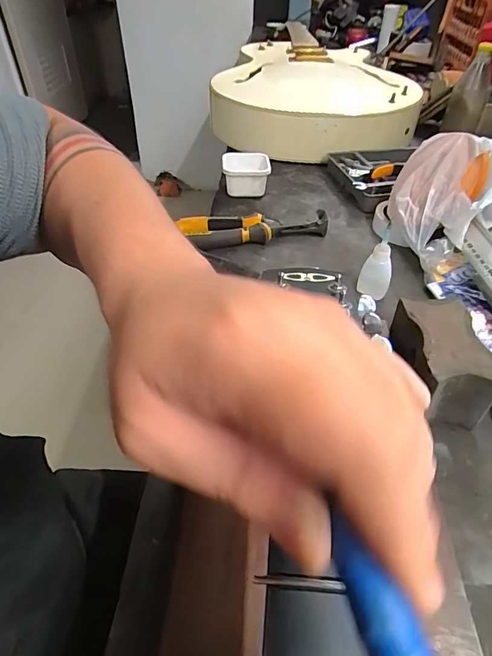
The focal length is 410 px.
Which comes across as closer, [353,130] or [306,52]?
[353,130]

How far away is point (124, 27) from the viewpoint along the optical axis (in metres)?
2.148

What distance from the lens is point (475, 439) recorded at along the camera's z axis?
0.343 meters

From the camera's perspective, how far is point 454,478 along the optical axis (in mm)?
321

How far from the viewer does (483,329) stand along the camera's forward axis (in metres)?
0.421

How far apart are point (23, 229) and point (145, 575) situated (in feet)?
0.833

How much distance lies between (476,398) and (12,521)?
1.115 feet

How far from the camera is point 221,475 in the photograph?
0.122 metres

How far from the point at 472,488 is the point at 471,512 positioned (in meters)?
0.019

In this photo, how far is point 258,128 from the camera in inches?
29.59

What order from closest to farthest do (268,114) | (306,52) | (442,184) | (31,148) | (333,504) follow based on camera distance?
(333,504) → (31,148) → (442,184) → (268,114) → (306,52)

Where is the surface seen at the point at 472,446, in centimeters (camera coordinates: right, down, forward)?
(18.6, 9.7, 33.8)

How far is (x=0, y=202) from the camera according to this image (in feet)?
0.889

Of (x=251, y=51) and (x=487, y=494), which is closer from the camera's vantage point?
(x=487, y=494)

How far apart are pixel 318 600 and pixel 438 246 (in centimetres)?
44.5

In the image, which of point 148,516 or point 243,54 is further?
point 243,54

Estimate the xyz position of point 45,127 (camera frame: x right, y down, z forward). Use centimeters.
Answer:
(-14.8, -14.8, 30.5)

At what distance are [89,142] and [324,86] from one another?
724 mm

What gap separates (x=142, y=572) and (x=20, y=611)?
0.071m

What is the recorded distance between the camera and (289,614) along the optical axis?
146 millimetres

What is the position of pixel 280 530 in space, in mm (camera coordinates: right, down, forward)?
(10, 58, 118)

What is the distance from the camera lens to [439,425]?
353mm

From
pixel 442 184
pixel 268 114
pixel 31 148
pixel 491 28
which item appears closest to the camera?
pixel 31 148
